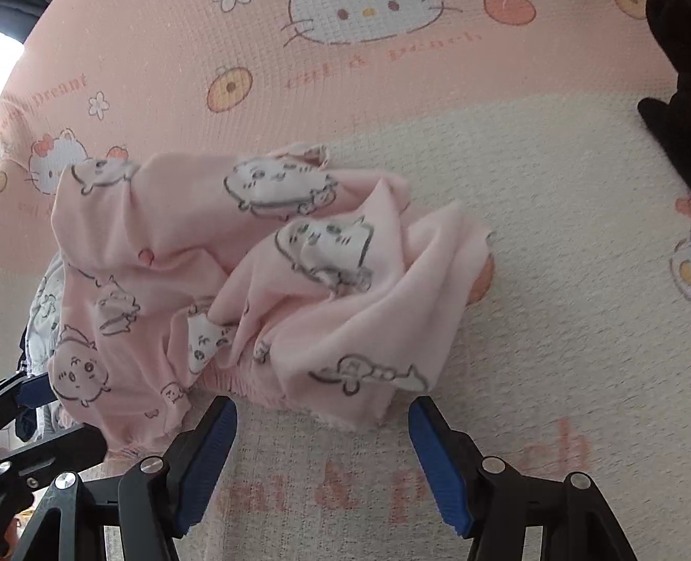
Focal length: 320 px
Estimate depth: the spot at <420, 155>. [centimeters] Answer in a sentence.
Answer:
Judging by eye, the spot at <420, 155> is 19.6 cm from the camera.
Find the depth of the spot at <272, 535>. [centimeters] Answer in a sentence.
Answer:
Seen from the camera, the spot at <272, 535> lies at a depth of 11.7 cm.
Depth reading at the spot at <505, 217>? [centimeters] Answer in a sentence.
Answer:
In this image, the depth of the spot at <505, 217> is roughly 15.4 cm.
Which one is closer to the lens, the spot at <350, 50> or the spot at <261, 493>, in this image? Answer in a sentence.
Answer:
Comparing the spot at <350, 50> with the spot at <261, 493>, the nearer to the camera is the spot at <261, 493>.
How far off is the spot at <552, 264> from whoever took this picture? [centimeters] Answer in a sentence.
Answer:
The spot at <552, 264> has a depth from the camera of 13.4 cm.
